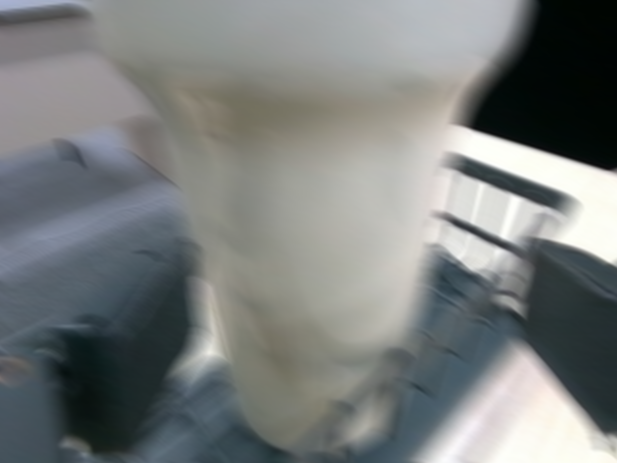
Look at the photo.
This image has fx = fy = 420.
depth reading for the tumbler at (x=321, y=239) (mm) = 102
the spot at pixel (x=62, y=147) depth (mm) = 1985
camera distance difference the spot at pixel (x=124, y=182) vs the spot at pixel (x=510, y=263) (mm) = 1547
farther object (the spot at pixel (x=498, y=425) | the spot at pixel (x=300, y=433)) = spot at pixel (x=498, y=425)
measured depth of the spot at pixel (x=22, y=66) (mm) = 1170
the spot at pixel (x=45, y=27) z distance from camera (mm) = 1172
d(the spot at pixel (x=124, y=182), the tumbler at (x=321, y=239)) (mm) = 1788
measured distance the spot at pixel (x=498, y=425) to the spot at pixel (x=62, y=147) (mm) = 2219
